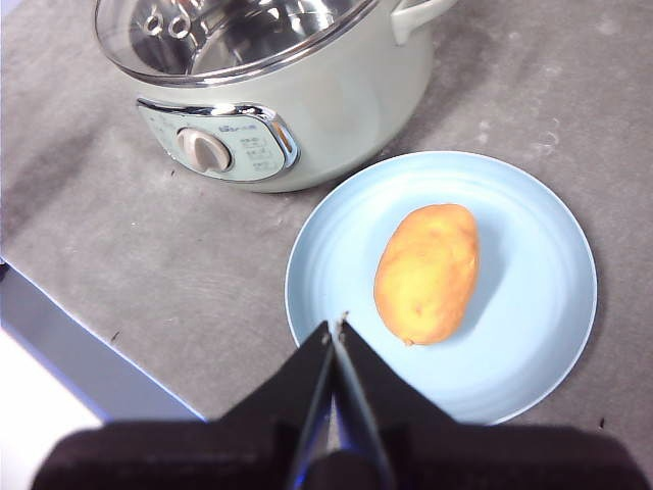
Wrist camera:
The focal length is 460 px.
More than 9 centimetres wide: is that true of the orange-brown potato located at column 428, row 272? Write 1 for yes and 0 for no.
0
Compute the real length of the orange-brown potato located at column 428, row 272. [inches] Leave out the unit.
3.5
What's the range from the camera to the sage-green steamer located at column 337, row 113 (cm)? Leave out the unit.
31.4
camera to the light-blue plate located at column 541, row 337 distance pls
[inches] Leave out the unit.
11.4
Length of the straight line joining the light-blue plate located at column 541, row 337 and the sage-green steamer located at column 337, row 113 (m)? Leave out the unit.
0.196
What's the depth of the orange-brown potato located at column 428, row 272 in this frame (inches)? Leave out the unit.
10.6
